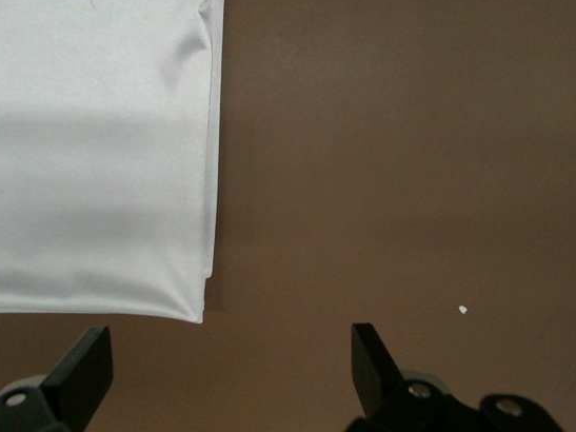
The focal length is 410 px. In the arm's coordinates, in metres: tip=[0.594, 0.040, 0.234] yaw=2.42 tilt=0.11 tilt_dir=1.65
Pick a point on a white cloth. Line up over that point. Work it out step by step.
White cloth: pixel (71, 39)
Going straight down, the gripper lands at: (226, 196)
Error right in the picture ≈ -0.132 m
Error up in the picture ≈ 0.145 m
Picture right, in the arm's axes = (cos(yaw), sin(yaw)) = (cos(2.42), sin(2.42)) = (-0.751, 0.661)
Picture up, in the arm's axes = (-sin(yaw), cos(yaw)) = (-0.661, -0.751)
Move = error right × picture right + error up × picture up = -0.132 × (-0.751, 0.661) + 0.145 × (-0.661, -0.751) = (0.003, -0.196) m
New position = tip + move = (0.594, 0.040) + (0.003, -0.196) = (0.597, -0.156) m
Length of the move = √(0.003² + (-0.196)²) = 0.196 m
Lined up before the move (within 0.02 m)? 0.196 ≥ 0.02, so no
